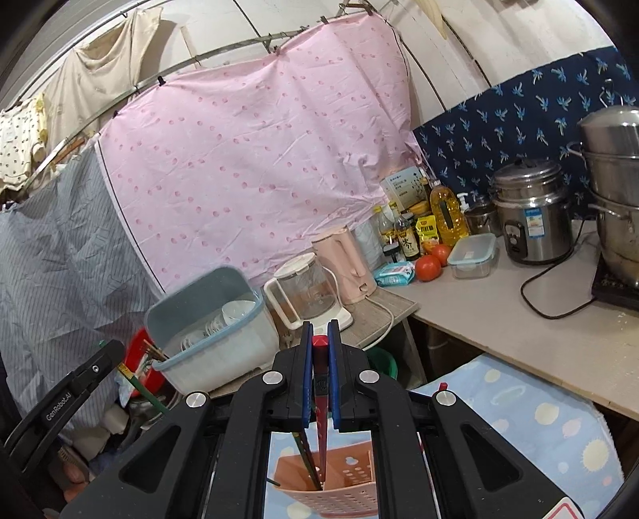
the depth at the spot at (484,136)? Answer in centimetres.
68.0cm.
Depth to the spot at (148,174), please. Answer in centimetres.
69.6cm.
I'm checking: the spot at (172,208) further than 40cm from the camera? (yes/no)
Yes.
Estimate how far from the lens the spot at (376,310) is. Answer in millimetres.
710mm.
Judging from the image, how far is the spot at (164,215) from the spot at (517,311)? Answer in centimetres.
109.5cm.
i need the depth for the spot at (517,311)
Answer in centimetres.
42.4cm.
